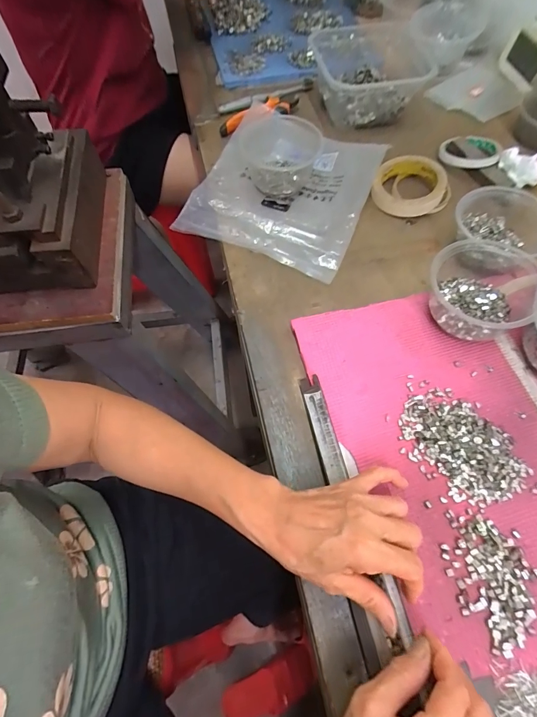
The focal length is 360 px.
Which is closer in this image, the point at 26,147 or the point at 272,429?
the point at 272,429

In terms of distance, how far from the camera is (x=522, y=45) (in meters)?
0.613

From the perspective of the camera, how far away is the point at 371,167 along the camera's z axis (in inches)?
20.07

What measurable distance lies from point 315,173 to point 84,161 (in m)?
0.329

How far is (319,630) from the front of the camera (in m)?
0.302

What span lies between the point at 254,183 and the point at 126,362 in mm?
360

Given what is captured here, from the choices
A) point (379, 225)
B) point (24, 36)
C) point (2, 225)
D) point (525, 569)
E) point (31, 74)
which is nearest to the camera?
point (525, 569)

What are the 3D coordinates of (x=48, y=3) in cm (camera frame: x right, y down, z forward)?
(-34.4, -55.4, 55.7)

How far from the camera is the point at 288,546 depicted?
0.901 feet

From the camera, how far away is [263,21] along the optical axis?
70.6 cm

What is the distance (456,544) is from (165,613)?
37.6 centimetres

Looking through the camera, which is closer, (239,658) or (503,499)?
(503,499)

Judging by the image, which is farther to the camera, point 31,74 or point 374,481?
point 31,74

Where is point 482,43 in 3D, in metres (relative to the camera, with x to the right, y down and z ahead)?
(0.426, -0.625, 0.708)

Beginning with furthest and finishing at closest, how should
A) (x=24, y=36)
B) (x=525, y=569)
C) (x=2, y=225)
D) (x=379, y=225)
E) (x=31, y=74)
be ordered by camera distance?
1. (x=31, y=74)
2. (x=24, y=36)
3. (x=379, y=225)
4. (x=2, y=225)
5. (x=525, y=569)

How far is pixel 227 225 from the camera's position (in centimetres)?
49.7

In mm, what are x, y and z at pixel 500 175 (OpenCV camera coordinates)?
(346, -272, 531)

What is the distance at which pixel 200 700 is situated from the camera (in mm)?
805

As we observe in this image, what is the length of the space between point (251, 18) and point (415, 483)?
0.913 metres

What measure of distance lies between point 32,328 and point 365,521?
47.4 centimetres

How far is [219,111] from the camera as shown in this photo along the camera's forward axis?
59.2 centimetres

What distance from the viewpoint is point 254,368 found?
15.91 inches

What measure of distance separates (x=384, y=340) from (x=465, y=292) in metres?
0.109
